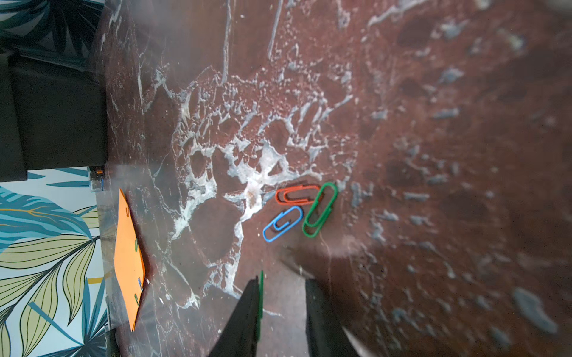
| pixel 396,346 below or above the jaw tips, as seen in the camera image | below |
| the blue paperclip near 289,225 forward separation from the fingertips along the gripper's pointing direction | 2.1 centimetres |
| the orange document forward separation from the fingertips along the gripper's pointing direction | 17.2 centimetres |
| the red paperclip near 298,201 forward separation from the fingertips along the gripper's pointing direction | 2.0 centimetres |
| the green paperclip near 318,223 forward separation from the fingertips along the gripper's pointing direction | 1.1 centimetres |
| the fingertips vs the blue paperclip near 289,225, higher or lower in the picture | lower |
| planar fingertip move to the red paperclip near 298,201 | right: 0.8 centimetres; up: 3.3 centimetres |
